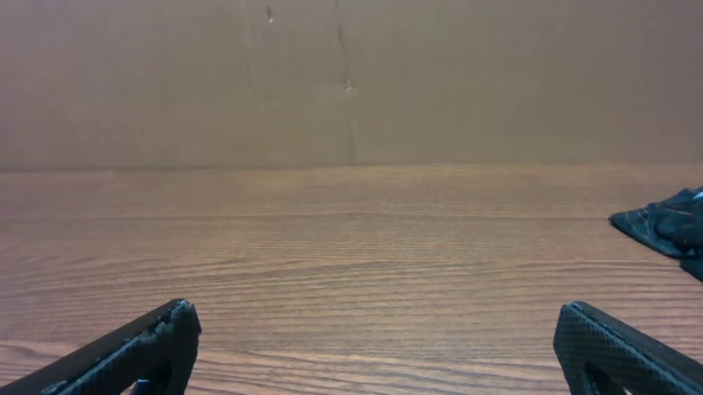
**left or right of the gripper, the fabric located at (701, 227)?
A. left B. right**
B

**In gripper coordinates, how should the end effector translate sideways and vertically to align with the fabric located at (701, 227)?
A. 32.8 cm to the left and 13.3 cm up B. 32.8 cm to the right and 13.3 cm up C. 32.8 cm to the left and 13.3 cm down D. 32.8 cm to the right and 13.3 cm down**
D

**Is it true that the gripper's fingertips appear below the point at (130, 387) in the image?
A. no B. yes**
A

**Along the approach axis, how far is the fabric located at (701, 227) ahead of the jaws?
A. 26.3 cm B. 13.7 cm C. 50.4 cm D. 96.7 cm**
A

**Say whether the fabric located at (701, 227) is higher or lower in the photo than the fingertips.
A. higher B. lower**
A

